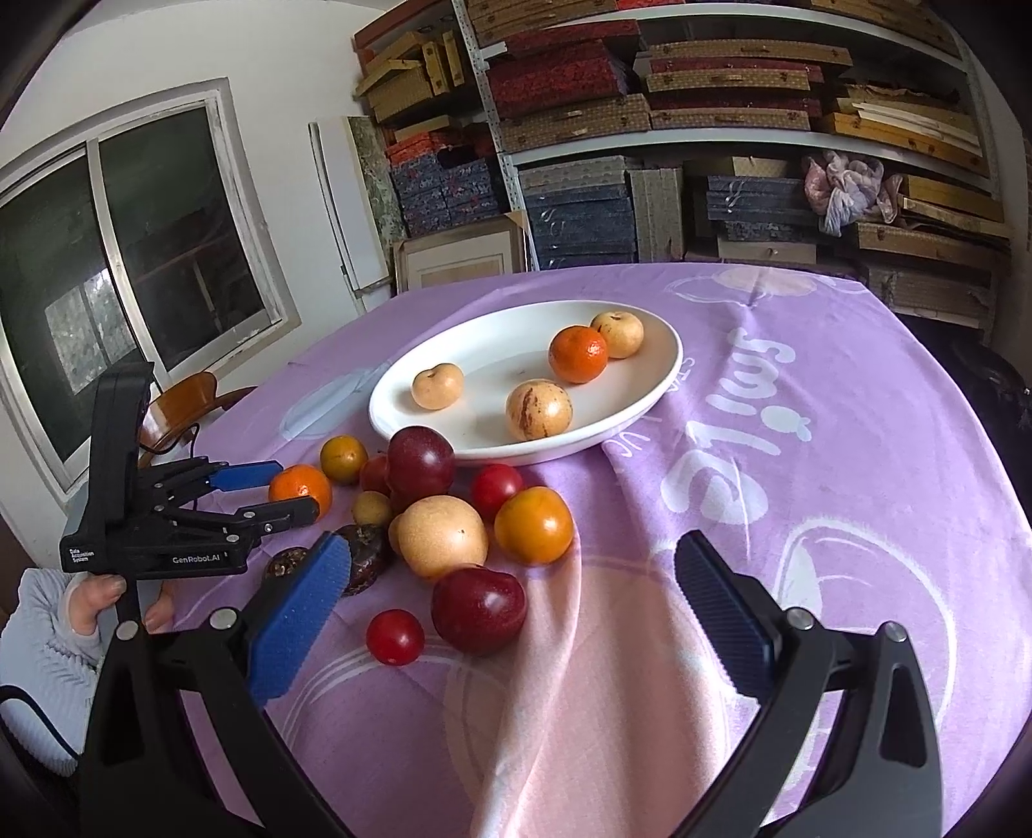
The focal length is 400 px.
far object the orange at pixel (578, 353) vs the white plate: the white plate
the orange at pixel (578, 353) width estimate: 5 cm
